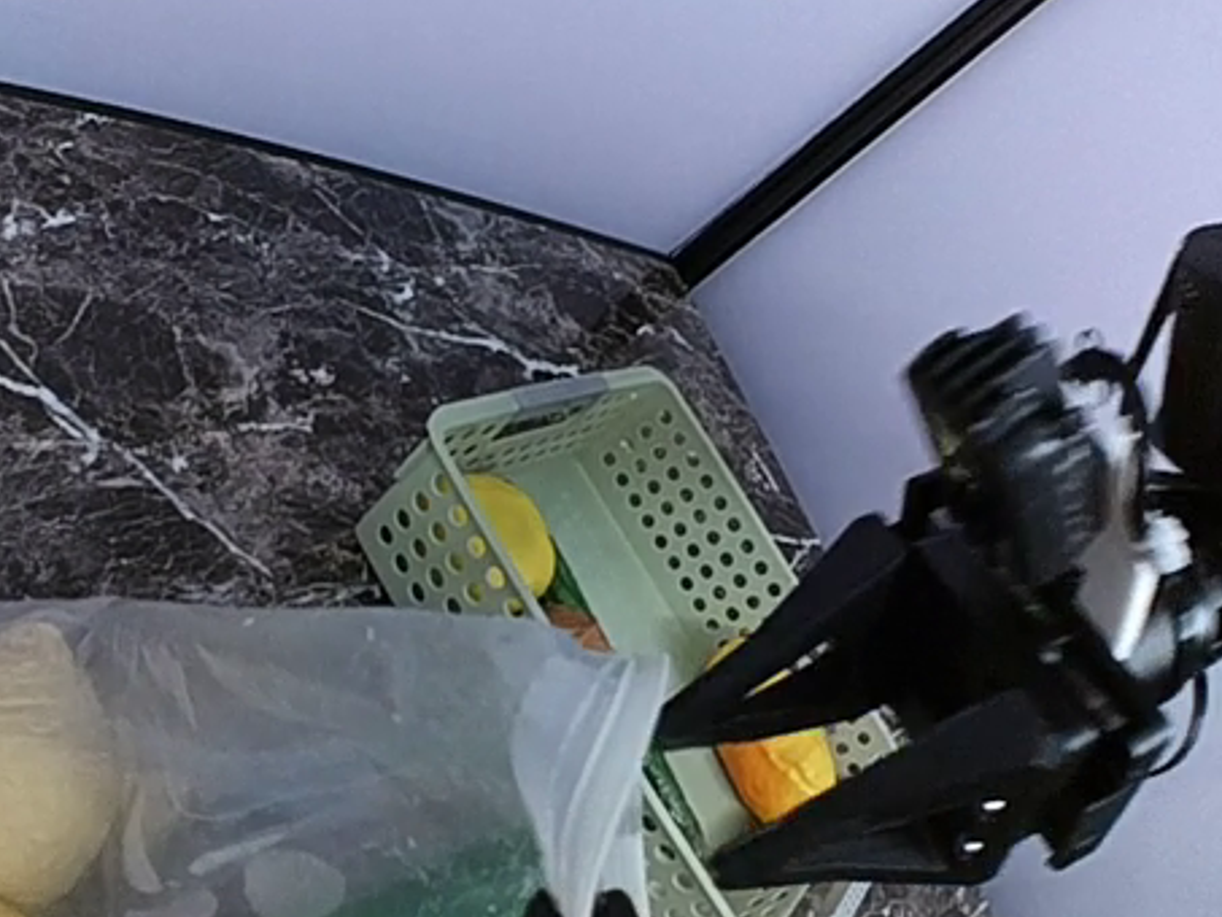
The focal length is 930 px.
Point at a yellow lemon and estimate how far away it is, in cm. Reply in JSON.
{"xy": [532, 529], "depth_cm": 42.9}
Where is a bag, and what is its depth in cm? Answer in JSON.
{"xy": [214, 864], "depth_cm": 21.4}
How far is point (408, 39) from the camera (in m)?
0.55
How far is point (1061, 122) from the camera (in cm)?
70.0
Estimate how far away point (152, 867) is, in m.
0.21
